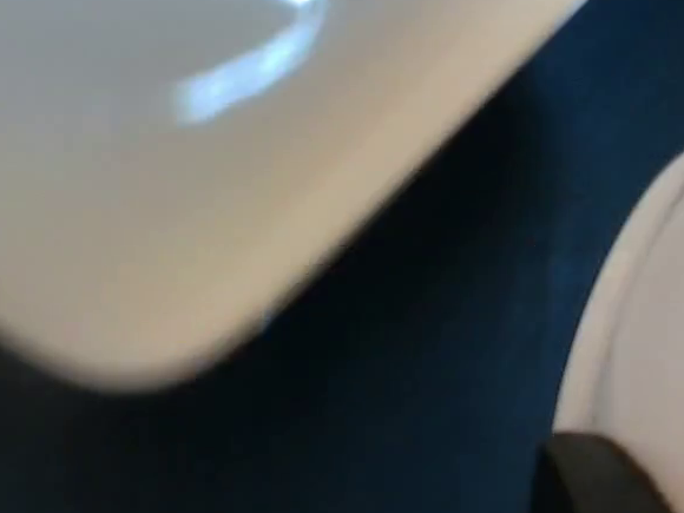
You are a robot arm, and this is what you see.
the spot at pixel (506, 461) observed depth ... 27 centimetres
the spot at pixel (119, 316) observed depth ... 21 centimetres
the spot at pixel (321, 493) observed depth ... 25 centimetres
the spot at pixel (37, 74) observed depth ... 21 centimetres
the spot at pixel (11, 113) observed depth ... 20 centimetres
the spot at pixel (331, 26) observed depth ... 22 centimetres
